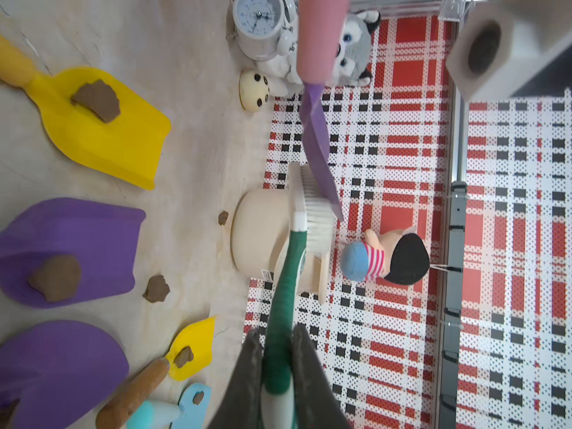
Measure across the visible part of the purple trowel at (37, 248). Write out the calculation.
True size: about 6.2 cm
Edge pixels: (37, 203), (37, 307)
Size in pixels = 307 - 203 = 104 px
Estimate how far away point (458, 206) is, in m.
0.52
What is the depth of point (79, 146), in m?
0.17
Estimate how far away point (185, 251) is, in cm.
31.9
